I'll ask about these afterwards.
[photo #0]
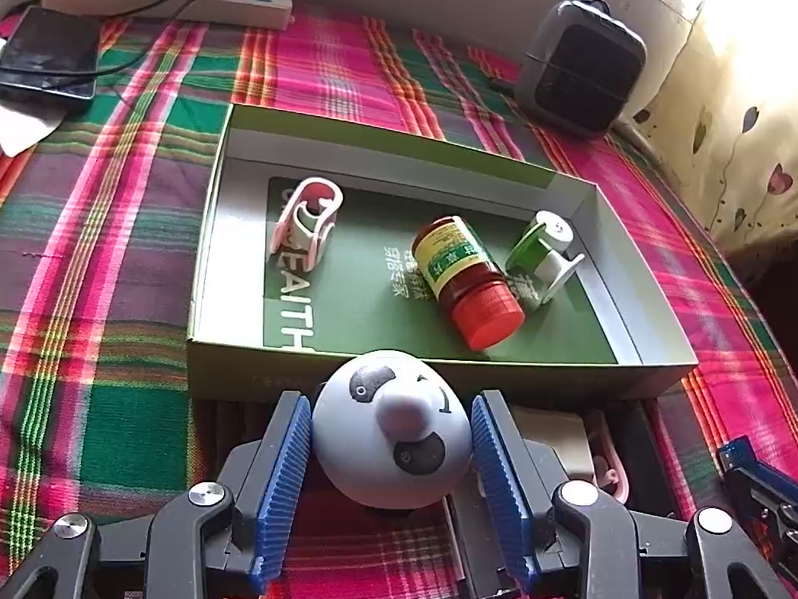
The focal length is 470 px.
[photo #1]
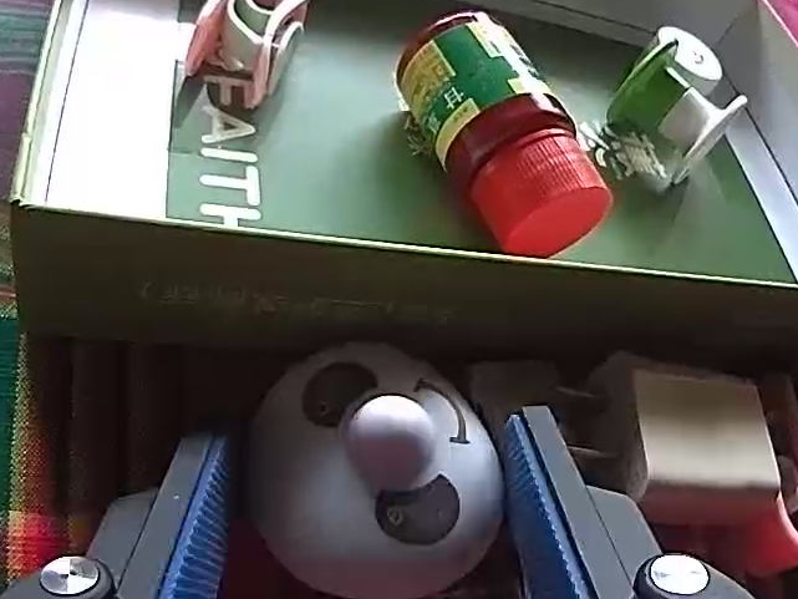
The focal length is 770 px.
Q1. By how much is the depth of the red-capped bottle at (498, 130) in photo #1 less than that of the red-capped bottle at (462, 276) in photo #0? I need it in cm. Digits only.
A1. 2.8

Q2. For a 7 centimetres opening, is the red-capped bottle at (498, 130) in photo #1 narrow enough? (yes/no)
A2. yes

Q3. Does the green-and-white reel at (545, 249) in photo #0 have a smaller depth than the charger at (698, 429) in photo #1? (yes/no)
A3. no

